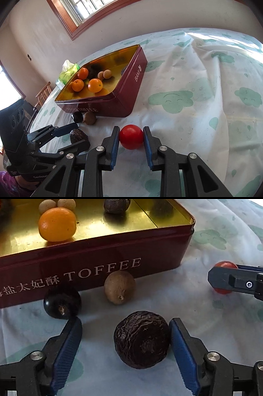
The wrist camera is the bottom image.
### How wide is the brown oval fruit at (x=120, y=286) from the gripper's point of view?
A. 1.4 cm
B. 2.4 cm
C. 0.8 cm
B

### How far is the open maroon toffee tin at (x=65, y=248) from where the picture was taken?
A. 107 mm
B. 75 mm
A

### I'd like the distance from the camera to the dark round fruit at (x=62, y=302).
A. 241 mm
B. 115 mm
B

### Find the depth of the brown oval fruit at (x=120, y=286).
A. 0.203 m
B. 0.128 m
B

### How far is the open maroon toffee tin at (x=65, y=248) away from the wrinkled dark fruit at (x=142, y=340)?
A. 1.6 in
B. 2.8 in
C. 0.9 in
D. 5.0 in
B

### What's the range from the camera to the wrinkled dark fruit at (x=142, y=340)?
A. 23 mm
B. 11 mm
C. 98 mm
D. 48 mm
C

